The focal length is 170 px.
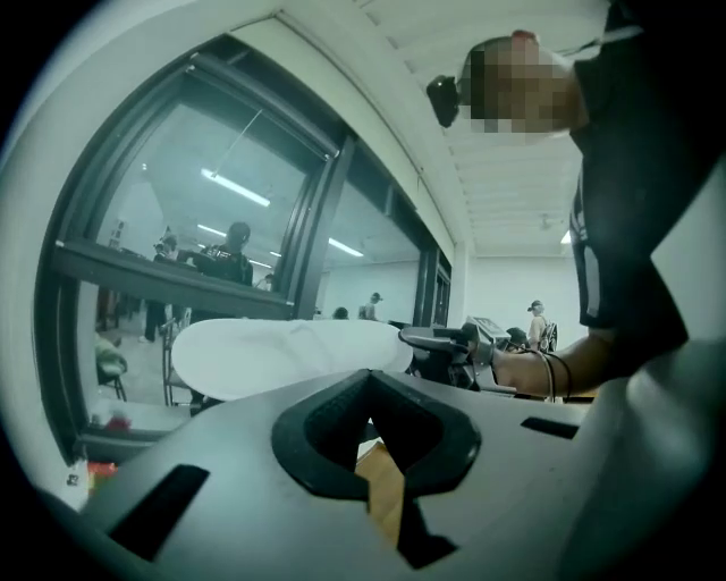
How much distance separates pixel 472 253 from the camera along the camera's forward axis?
10.464ft

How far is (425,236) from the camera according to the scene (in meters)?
1.92

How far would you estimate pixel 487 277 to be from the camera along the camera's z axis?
9.904 feet

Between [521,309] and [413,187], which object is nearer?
[413,187]

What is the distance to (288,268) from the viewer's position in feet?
2.17

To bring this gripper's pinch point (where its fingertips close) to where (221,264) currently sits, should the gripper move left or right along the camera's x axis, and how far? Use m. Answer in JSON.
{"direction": "left", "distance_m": 0.517}

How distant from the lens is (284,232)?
2.339 ft

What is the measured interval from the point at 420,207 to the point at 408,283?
913mm

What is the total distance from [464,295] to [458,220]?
119.5cm

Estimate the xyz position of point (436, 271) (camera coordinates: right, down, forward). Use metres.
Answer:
(0.890, -0.207, 2.070)

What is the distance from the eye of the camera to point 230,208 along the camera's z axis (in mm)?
529

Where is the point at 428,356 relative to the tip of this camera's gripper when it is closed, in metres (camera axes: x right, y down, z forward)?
(0.093, 0.059, 0.148)

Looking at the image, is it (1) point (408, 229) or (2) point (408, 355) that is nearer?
(2) point (408, 355)

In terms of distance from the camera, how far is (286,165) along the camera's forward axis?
2.254 ft

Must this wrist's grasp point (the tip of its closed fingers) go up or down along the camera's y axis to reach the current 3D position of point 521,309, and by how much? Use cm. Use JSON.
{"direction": "down", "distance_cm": 34.3}

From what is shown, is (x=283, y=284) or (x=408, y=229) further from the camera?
(x=408, y=229)

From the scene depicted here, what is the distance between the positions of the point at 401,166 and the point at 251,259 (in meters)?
1.29

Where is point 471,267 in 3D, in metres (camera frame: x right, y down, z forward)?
(2.150, -0.426, 3.158)

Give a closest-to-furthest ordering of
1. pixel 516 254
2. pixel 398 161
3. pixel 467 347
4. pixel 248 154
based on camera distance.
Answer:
1. pixel 467 347
2. pixel 248 154
3. pixel 398 161
4. pixel 516 254

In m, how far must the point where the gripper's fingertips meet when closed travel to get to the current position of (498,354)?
0.22

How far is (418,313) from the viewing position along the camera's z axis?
204.3 centimetres

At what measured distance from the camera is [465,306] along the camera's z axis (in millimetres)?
2642

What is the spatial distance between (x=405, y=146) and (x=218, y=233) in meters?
1.55

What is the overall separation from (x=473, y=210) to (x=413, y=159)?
5.038ft

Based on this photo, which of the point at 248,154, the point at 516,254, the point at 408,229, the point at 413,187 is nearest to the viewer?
the point at 248,154

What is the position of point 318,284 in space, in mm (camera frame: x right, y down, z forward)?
(-198, -16, 696)

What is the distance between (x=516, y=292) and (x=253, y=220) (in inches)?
155.09
